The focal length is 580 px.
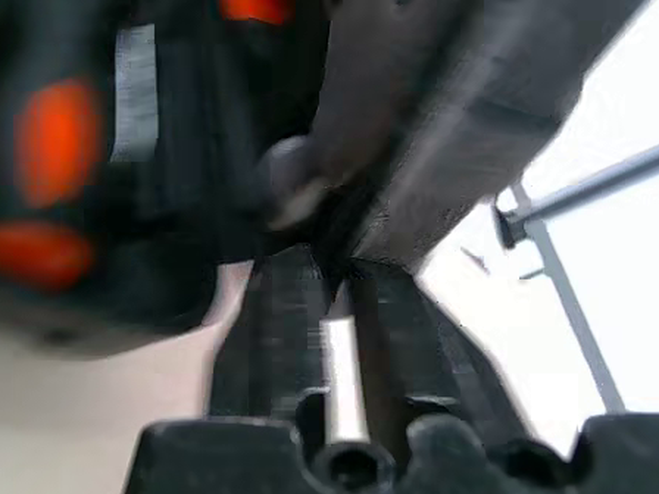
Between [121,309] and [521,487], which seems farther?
[121,309]

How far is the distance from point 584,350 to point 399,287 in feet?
2.63

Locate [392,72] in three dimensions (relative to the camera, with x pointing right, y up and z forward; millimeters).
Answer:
(10, 27, 91)

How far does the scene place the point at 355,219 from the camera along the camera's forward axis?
9.8 centimetres

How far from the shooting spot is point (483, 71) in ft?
0.28

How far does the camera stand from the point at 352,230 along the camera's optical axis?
0.10m

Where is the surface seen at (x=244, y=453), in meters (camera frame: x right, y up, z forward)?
(-0.009, -0.021, 0.058)

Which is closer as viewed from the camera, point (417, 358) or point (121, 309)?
point (417, 358)

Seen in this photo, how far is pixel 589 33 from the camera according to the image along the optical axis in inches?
3.26

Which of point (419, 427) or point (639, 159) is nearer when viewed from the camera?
point (419, 427)

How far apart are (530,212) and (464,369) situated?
863 mm

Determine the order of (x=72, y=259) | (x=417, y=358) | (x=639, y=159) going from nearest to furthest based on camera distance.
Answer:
1. (x=417, y=358)
2. (x=72, y=259)
3. (x=639, y=159)

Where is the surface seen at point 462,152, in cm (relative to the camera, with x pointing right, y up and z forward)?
(2.0, 1.5, 9.2)

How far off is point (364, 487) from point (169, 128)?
0.305 feet

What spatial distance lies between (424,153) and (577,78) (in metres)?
0.02

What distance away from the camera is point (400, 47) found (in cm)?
9.0

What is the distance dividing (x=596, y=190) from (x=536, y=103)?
0.86 metres

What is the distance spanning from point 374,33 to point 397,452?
0.211ft

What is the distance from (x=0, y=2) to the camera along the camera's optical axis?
131mm

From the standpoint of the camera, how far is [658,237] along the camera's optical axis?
0.83 meters

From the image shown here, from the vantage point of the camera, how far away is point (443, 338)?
81 millimetres

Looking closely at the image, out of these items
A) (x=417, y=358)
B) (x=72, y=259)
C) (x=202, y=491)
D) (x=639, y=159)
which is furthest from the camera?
(x=639, y=159)

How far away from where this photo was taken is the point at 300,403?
6.9 centimetres
